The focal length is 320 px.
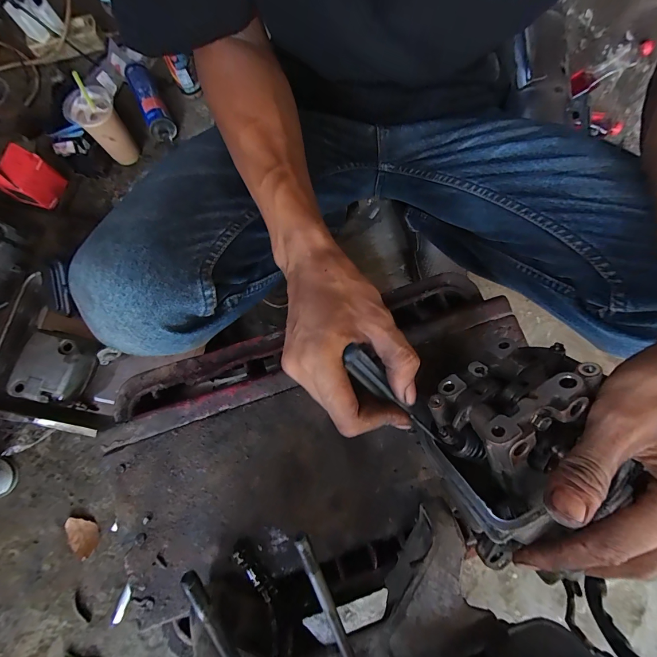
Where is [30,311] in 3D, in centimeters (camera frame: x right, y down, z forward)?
(-52.8, -3.0, 56.5)

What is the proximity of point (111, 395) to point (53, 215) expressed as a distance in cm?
39.9

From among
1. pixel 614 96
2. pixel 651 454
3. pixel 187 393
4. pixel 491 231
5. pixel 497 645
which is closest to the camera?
pixel 651 454

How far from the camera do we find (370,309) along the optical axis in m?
0.219

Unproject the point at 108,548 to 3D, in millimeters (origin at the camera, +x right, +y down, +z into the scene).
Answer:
(-376, 377, 545)

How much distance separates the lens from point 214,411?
0.989ft

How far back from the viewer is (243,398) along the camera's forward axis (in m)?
0.303

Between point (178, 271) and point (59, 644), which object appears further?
point (59, 644)

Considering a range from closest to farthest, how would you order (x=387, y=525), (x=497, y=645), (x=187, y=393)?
(x=497, y=645)
(x=387, y=525)
(x=187, y=393)

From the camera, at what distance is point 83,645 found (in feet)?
1.666

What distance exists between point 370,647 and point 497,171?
1.456 ft

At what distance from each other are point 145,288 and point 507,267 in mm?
371

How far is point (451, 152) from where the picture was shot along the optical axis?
38.0 cm

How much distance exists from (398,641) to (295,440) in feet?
0.531

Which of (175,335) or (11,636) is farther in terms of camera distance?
(11,636)

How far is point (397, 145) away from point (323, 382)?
0.350 meters

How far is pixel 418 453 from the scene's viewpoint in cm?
30.3

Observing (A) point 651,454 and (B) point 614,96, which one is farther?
(B) point 614,96

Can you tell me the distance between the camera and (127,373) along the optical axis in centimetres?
57.6

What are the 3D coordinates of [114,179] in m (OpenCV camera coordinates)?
(-0.446, -0.311, 0.664)

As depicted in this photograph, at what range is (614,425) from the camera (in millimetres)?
172

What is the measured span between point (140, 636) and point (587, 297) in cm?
78.0

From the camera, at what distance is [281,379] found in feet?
1.003
